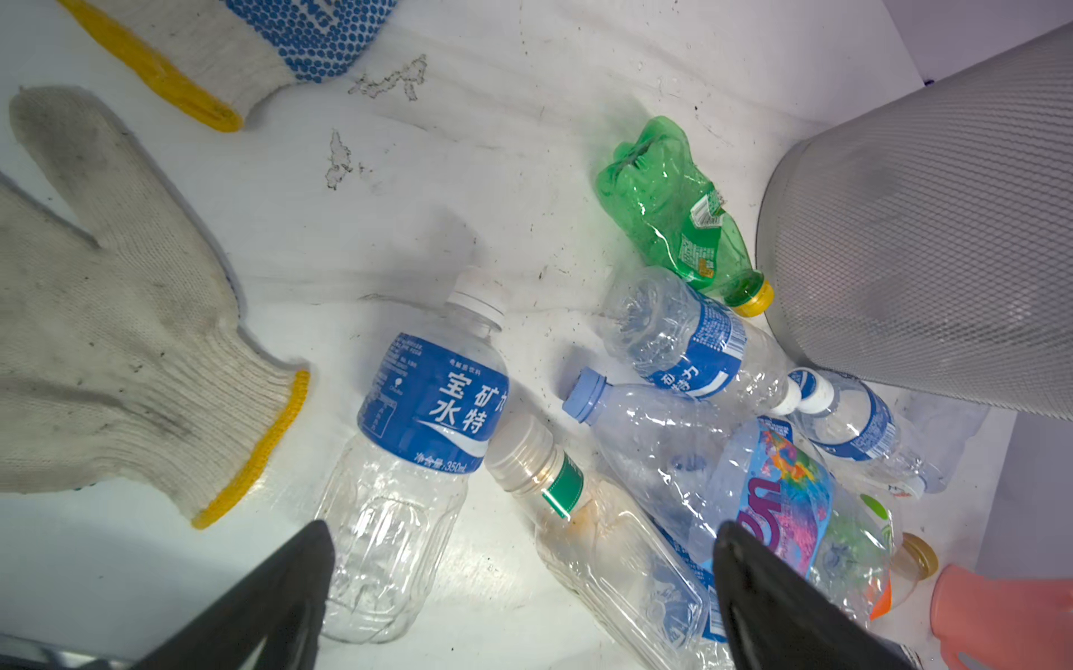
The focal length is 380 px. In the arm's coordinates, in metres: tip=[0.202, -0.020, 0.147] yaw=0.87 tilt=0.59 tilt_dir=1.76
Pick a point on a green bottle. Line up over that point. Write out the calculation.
Green bottle: at (657, 196)
Spot straight below the gripper: (452, 449)
Offset right in the image ~ 0.133 m
Offset up in the image ~ 0.126 m
Image right, in the arm's axes = (cos(yaw), sin(yaw)) = (cos(0.87), sin(0.87)) = (0.645, 0.764)
Image up, in the arm's axes = (-sin(yaw), cos(yaw)) = (-0.764, 0.645)
Move = offset right * image right + offset up * image up = 0.133 * (0.645, 0.764) + 0.126 * (-0.764, 0.645) = (-0.010, 0.183) m
Goal = tip + move = (0.202, -0.020) + (-0.010, 0.183) = (0.192, 0.163) m
Length of the move = sqrt((-0.010)**2 + 0.183**2) = 0.183 m
Lined up already (within 0.02 m)? 0.183 >= 0.02, so no
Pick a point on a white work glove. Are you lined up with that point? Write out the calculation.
White work glove: at (139, 394)
Spot straight below the gripper: (452, 449)
Offset right in the image ~ -0.126 m
Offset up in the image ~ 0.023 m
Image right, in the arm's axes = (cos(yaw), sin(yaw)) = (cos(0.87), sin(0.87)) = (0.645, 0.764)
Image up, in the arm's axes = (-sin(yaw), cos(yaw)) = (-0.764, 0.645)
Move = offset right * image right + offset up * image up = -0.126 * (0.645, 0.764) + 0.023 * (-0.764, 0.645) = (-0.099, -0.081) m
Goal = tip + move = (0.202, -0.020) + (-0.099, -0.081) = (0.103, -0.101) m
Length of the move = sqrt((-0.099)**2 + (-0.081)**2) = 0.128 m
Lined up (within 0.02 m)? 0.128 >= 0.02, so no
